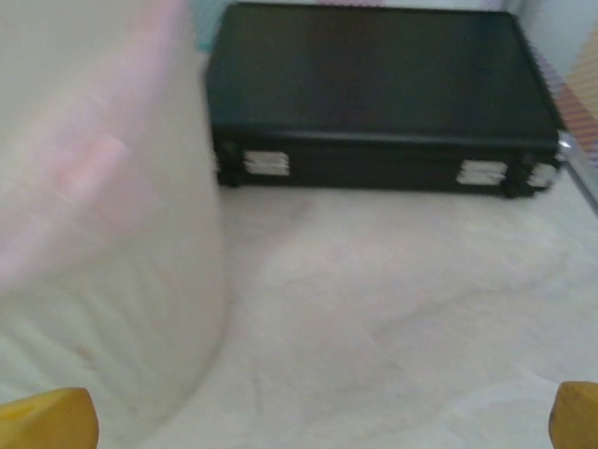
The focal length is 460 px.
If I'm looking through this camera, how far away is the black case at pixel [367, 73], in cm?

38.9 centimeters

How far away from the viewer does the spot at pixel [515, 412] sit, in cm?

27.6 centimeters

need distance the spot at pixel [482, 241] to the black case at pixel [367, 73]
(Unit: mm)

169 millimeters

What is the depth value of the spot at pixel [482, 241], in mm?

361 millimeters

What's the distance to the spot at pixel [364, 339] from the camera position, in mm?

309 millimeters

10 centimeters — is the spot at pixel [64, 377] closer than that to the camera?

no

